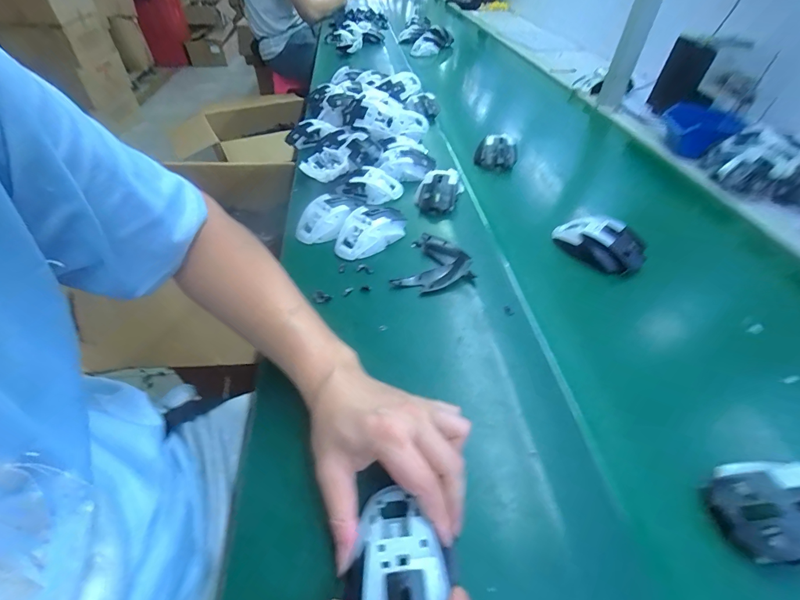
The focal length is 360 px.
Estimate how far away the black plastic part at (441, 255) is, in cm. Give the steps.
Endpoints: (391, 279), (473, 279)
Actual span: about 10.5 cm
Span in pixels = 473 - 391 = 82 px
Distance = focal length * actual span / span in pixels = 360 * 10.5 / 82 = 46.1 cm
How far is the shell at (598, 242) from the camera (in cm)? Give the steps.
Endpoints: (558, 225), (639, 270)
Actual span: about 12.5 cm
Span in pixels = sqrt((639 - 558)^2 + (270 - 225)^2) = 93 px
Distance = focal length * actual span / span in pixels = 360 * 12.5 / 93 = 48.4 cm
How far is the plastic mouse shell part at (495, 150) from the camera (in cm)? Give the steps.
Endpoints: (474, 153), (517, 153)
Actual span: about 8.2 cm
Span in pixels = 517 - 474 = 43 px
Distance = focal length * actual span / span in pixels = 360 * 8.2 / 43 = 68.7 cm
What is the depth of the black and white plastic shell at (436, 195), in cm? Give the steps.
Endpoints: (416, 191), (463, 191)
Actual span: about 7.5 cm
Span in pixels = 463 - 416 = 47 px
Distance = focal length * actual span / span in pixels = 360 * 7.5 / 47 = 57.4 cm
